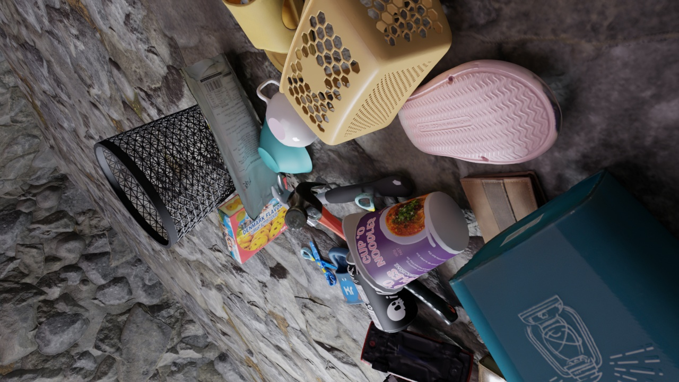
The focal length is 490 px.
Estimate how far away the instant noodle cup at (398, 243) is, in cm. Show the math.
Opposite edges: (354, 261), (467, 223)
True span across the view ≈ 15.8 cm
Span in the image = √((467 - 354)² + (261 - 223)²) = 119 px
Distance = focal length · true span / span in the image = 490 · 15.8 / 119 = 65.1 cm
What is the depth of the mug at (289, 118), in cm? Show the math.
Opposite edges: (260, 83), (305, 146)
True span across the view ≈ 11.6 cm
Span in the image = √((305 - 260)² + (146 - 83)²) = 77 px
Distance = focal length · true span / span in the image = 490 · 11.6 / 77 = 73.8 cm
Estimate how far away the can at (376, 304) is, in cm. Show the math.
Opposite edges: (346, 261), (418, 309)
True span across the view ≈ 14.7 cm
Span in the image = √((418 - 346)² + (309 - 261)²) = 87 px
Distance = focal length · true span / span in the image = 490 · 14.7 / 87 = 82.8 cm
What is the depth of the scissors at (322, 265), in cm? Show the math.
Opposite edges: (302, 247), (335, 285)
True span across the view ≈ 10.7 cm
Span in the image = √((335 - 302)² + (285 - 247)²) = 50 px
Distance = focal length · true span / span in the image = 490 · 10.7 / 50 = 104.9 cm
